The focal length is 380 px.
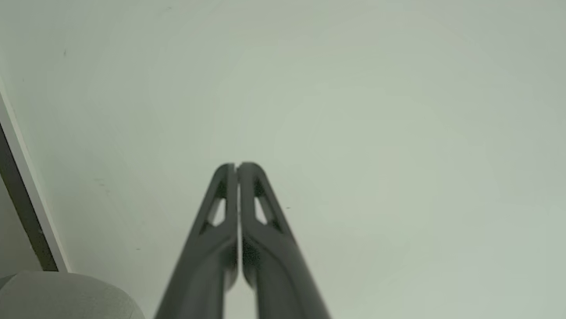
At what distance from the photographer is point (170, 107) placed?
2.168 ft

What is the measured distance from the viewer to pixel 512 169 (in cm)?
79.7

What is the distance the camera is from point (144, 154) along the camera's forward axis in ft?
2.35

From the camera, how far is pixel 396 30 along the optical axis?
0.62 metres

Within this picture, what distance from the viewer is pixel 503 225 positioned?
0.89 metres

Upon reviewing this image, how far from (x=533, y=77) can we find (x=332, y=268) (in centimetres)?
56.5

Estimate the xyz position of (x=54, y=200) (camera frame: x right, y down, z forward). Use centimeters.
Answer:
(-49.2, 9.0, 76.7)

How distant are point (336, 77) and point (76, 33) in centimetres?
43.5

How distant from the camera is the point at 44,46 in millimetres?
573

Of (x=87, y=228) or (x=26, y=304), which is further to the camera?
(x=87, y=228)

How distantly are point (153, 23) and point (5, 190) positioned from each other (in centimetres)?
50.2

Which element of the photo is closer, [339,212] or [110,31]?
[110,31]

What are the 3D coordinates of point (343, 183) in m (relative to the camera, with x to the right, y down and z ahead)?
(0.119, 0.047, 0.792)

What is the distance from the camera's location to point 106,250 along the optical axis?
866 mm

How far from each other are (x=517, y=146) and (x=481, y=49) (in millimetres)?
227

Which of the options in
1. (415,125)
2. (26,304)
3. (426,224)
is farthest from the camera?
(426,224)

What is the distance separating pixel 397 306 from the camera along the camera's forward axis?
41.36 inches

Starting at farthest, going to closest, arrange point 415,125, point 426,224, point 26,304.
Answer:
point 426,224 > point 415,125 > point 26,304

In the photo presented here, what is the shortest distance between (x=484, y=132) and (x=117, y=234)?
0.78 metres

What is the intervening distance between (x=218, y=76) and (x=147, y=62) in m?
0.12

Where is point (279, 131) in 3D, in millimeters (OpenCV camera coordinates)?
(-7, -52, 710)

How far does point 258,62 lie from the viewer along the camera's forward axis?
62.7cm

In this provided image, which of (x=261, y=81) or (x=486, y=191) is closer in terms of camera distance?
(x=261, y=81)
